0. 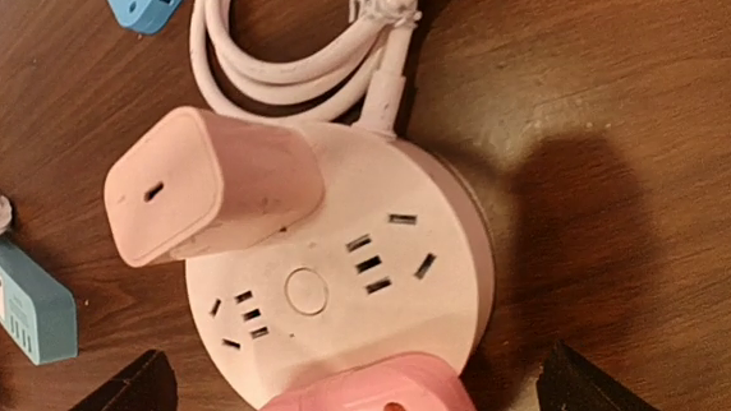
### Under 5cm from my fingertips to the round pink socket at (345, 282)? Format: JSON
{"result": true}

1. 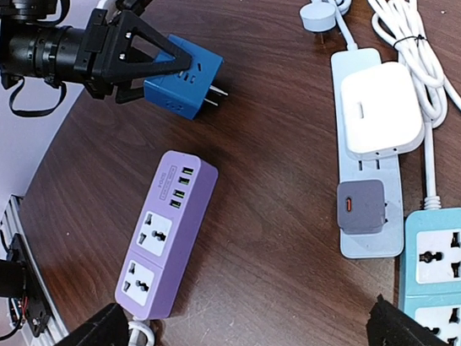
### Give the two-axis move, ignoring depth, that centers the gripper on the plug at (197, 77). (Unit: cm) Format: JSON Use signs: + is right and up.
{"right_cm": -4.5, "up_cm": 6.5}

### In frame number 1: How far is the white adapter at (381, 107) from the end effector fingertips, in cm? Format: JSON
{"result_cm": 15.6}

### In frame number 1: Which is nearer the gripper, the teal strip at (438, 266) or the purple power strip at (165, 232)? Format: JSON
{"result": "teal strip"}

